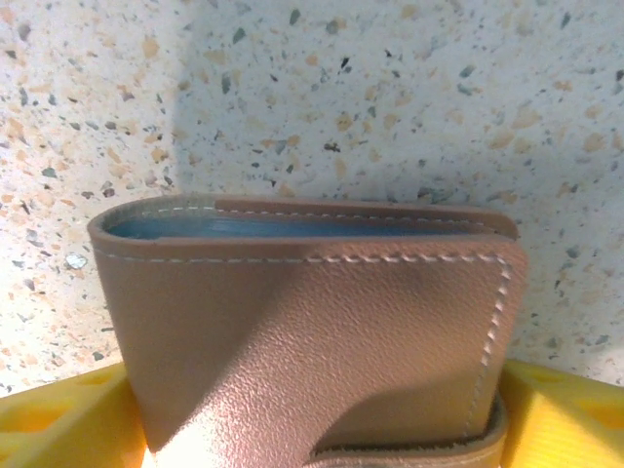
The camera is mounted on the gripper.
### How far off is the surface at x=26, y=270 from whoever took this picture?
8.9 centimetres

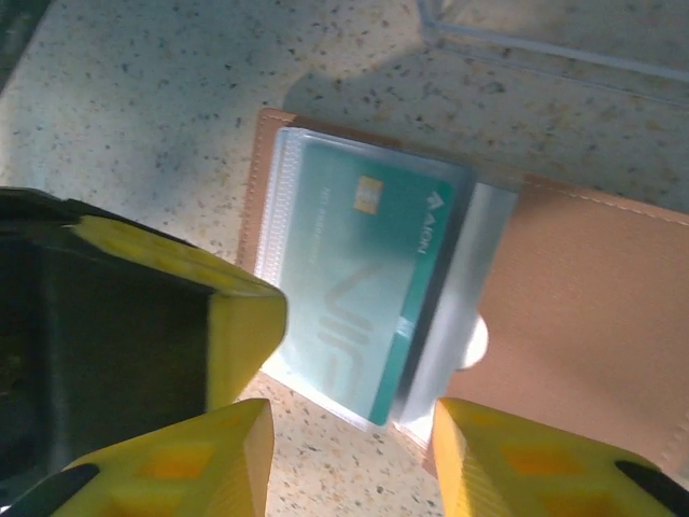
### How far off is the surface at x=375, y=287 from whoever took this picture?
13.9 centimetres

